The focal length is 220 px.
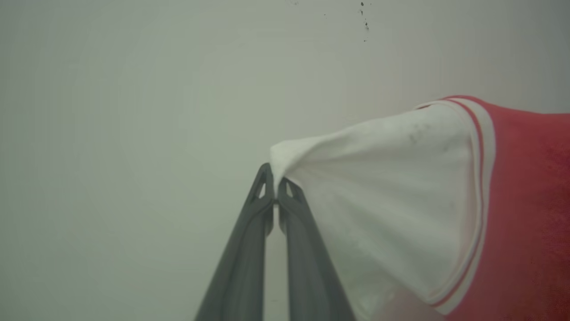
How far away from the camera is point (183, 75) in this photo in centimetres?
30.9

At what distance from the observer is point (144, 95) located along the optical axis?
11.98 inches

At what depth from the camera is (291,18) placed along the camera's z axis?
0.316 meters

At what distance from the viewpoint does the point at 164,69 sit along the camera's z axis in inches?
11.99

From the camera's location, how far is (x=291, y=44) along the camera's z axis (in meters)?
0.321

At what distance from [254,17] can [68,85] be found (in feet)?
0.903

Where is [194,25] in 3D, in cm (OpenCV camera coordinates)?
(-12.5, -17.9, 30.1)

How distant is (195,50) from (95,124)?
0.173 metres

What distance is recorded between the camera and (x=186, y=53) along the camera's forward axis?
1.000 feet

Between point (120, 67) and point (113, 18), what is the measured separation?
0.219 feet

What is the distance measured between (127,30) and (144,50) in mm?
34

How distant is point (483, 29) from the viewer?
12.56 inches

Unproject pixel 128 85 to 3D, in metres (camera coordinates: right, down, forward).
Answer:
(-0.217, -0.095, 0.300)

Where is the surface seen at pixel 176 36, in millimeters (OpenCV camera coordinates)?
(-150, -164, 300)

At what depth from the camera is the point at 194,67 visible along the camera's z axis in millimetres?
309

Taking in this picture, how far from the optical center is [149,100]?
307 mm

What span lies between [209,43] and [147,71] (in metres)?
0.095

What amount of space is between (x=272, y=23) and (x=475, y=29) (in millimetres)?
311
